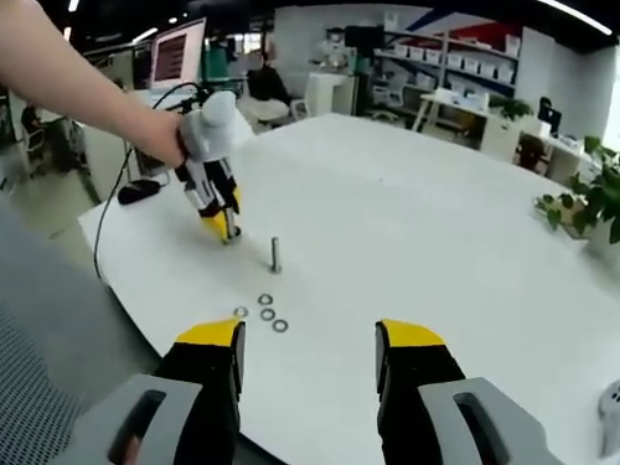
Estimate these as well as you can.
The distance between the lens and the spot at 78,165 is 231.9 centimeters.
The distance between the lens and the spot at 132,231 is 42.3 centimeters.
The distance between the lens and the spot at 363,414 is 21.5 centimeters.
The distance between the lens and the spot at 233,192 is 38.8 centimeters.
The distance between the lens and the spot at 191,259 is 38.0 centimeters.
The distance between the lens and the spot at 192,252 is 39.4 centimeters.
